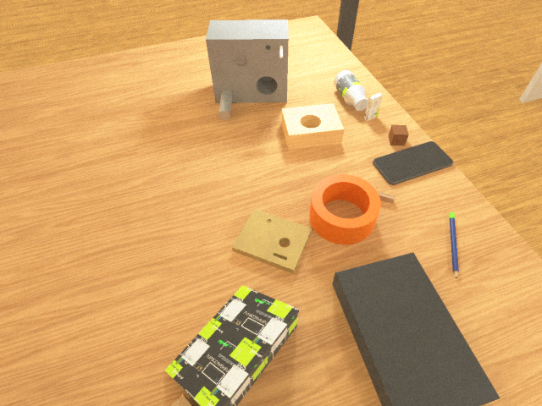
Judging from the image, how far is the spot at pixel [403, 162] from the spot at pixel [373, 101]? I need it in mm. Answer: about 146 mm
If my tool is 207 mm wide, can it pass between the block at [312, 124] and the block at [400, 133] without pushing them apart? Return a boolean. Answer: false
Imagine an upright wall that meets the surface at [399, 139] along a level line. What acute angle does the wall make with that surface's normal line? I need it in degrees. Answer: about 90 deg
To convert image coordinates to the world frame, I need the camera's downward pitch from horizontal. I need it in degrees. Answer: about 52 deg
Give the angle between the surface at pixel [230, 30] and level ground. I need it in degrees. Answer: about 0 deg
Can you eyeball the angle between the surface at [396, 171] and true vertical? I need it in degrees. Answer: about 90 deg
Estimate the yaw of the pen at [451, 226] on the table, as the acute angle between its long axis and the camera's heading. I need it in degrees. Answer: about 15 deg
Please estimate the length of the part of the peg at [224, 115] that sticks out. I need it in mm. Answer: about 70 mm
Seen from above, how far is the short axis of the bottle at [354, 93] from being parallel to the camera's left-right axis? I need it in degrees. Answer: about 16 deg
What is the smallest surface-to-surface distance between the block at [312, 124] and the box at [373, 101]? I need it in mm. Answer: about 67 mm
